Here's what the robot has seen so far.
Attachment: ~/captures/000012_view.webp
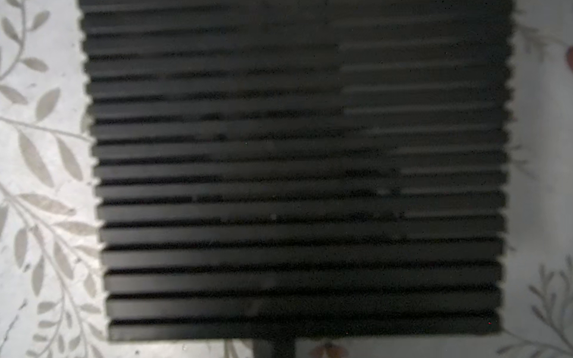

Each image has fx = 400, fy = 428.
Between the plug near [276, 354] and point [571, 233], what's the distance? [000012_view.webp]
2.9 inches

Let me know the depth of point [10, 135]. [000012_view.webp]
3.6 inches

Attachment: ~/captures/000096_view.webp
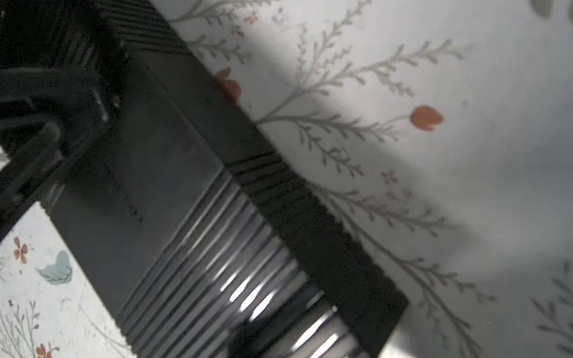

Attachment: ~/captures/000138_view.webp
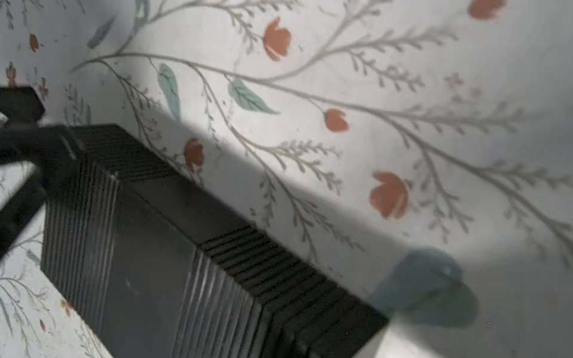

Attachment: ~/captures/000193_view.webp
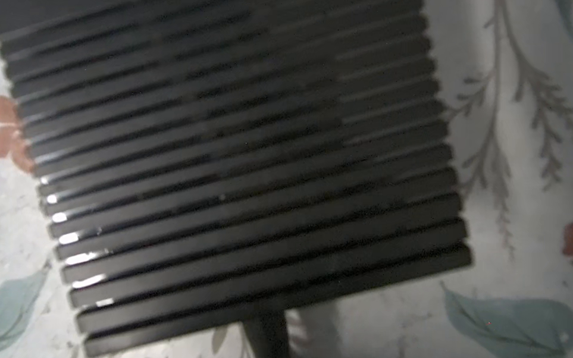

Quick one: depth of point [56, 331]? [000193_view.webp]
3.8 inches

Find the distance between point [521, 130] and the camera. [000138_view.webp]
3.5 inches

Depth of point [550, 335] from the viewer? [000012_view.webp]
4.0 inches

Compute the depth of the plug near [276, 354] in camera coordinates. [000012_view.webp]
3.2 inches

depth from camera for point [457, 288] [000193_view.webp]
3.7 inches

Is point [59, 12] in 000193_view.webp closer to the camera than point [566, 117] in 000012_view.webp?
Yes

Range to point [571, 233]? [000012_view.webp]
3.8 inches

